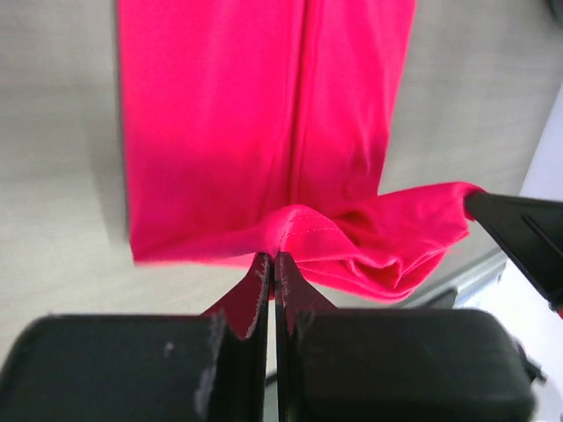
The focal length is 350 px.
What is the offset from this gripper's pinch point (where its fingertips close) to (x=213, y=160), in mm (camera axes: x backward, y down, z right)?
(-62, -50, -39)

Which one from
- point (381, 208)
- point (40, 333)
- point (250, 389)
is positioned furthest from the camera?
point (381, 208)

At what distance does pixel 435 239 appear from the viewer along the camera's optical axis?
0.222 meters

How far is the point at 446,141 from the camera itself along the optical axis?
1.233ft

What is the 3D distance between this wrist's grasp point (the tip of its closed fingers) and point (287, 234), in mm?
15

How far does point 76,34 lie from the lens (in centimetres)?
15.3

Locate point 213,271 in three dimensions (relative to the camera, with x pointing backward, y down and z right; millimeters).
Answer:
(-252, 43, -50)

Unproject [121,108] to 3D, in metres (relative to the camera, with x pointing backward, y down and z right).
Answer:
(-0.175, -0.053, -0.082)

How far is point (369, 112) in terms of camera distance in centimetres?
27.7

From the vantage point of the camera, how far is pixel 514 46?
1.256 feet

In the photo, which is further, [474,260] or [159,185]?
[474,260]

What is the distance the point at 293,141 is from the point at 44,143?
145 mm

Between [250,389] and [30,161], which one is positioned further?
[30,161]

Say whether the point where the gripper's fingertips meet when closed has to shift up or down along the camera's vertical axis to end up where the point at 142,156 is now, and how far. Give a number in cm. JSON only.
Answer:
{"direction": "up", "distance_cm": 4.9}

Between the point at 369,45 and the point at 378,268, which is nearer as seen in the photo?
the point at 378,268

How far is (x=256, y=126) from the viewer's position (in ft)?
0.719

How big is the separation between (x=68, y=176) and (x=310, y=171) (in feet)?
0.511

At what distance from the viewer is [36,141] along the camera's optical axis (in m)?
0.160

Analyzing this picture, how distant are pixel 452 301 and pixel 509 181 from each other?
0.211 metres

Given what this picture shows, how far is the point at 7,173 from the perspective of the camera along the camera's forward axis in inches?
6.21

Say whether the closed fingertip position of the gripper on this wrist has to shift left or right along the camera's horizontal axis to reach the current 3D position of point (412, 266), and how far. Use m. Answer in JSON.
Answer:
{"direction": "right", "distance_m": 0.082}

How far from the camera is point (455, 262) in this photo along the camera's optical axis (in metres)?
0.523

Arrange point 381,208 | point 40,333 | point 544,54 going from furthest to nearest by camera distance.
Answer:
point 544,54
point 381,208
point 40,333

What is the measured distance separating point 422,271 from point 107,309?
0.653ft

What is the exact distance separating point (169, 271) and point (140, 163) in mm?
78

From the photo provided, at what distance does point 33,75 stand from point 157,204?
0.084 m

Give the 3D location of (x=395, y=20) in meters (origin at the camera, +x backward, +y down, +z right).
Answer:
(-0.257, -0.145, 0.085)
